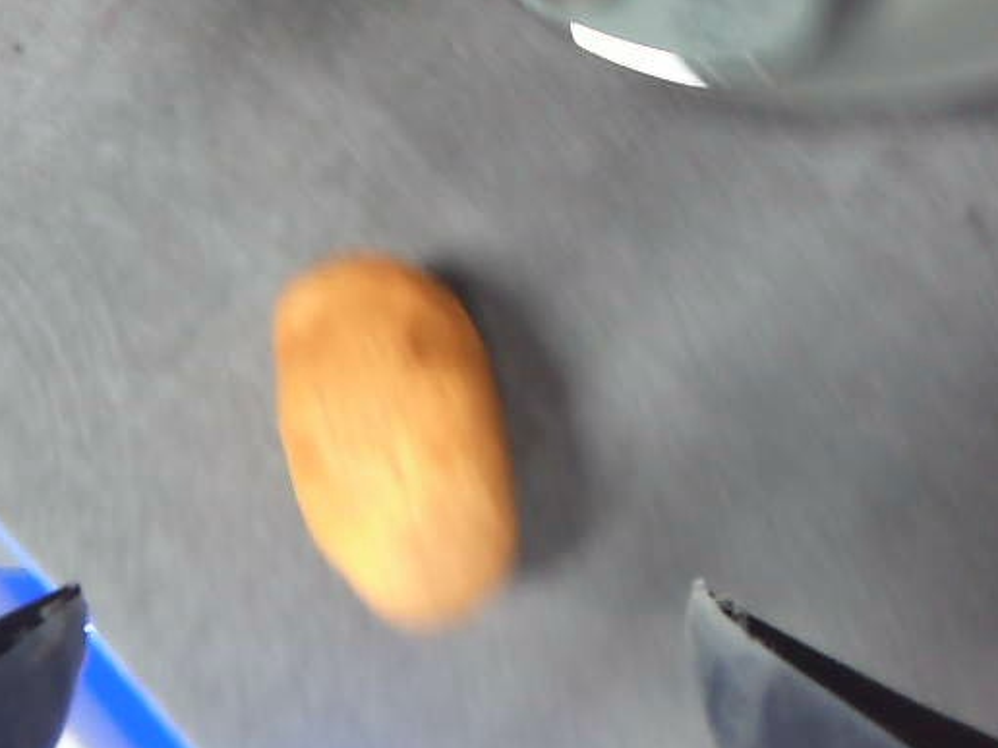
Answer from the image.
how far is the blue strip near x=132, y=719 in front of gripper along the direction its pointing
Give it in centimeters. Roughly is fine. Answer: around 11 centimeters
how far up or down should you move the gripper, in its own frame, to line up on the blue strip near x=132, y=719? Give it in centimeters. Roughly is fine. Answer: down: 11 centimeters
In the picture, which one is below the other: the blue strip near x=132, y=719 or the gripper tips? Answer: the blue strip near x=132, y=719
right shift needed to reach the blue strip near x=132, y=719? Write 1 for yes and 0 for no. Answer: 0
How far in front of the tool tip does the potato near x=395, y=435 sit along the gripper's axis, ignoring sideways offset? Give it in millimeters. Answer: around 76 millimeters
